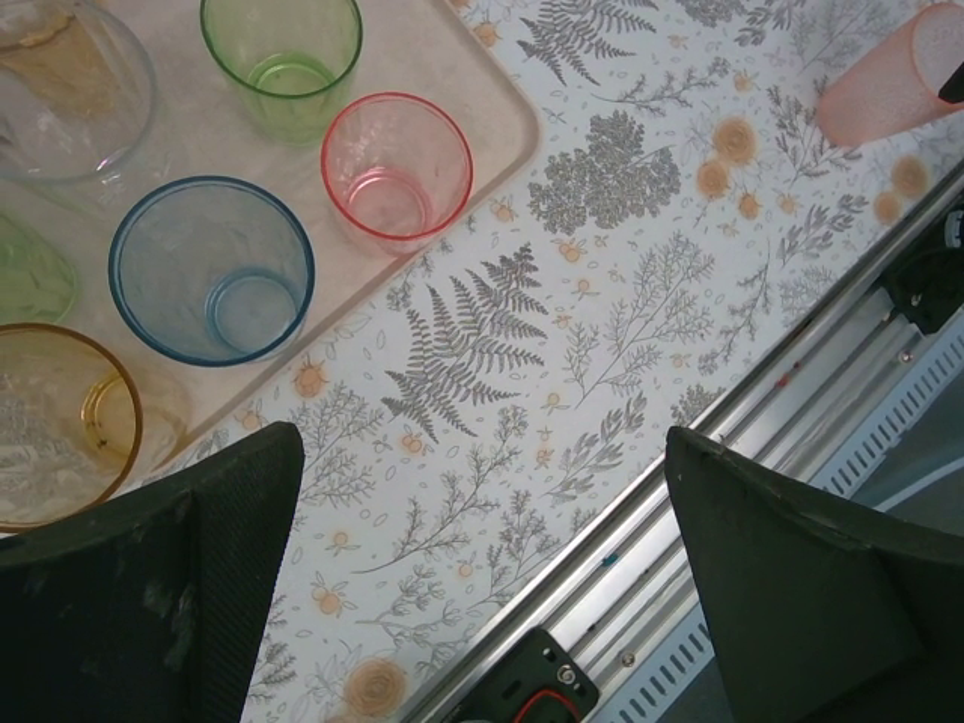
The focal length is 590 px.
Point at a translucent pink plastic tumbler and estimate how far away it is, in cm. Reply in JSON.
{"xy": [396, 158], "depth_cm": 39.4}
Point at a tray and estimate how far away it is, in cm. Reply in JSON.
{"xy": [419, 51], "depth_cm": 42.4}
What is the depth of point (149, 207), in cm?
24.9
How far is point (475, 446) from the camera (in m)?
0.419
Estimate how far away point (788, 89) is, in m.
0.501
